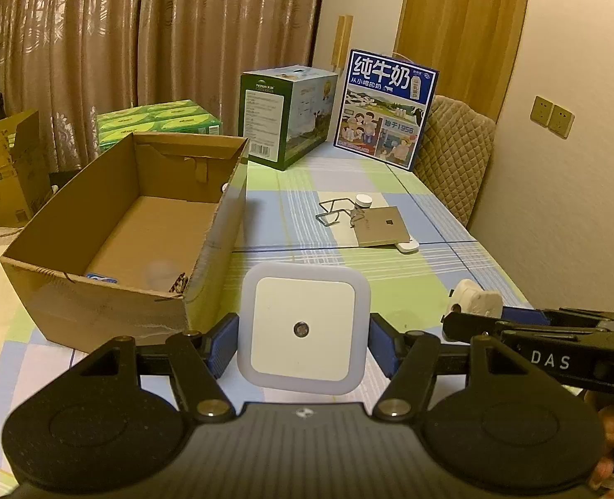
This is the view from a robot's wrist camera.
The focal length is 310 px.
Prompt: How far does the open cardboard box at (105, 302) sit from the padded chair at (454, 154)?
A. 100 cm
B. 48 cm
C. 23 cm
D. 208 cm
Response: A.

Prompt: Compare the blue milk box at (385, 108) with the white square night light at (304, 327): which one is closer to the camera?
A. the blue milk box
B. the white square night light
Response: B.

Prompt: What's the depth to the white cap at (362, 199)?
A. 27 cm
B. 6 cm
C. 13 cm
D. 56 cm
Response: D.

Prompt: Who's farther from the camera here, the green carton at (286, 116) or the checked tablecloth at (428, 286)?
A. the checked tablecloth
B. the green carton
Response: B.

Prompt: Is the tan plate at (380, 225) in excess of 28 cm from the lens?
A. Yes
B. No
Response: A.

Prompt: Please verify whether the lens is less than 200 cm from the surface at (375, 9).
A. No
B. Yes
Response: B.

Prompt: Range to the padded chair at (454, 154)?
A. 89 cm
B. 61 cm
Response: A.

